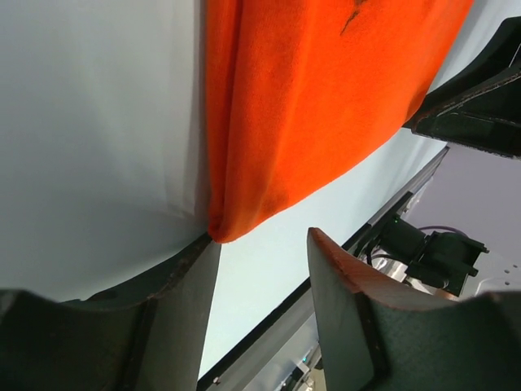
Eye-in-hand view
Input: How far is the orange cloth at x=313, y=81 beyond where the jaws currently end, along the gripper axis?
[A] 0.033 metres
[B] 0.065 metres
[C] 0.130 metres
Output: A
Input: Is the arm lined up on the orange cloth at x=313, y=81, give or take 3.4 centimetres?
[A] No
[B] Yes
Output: A
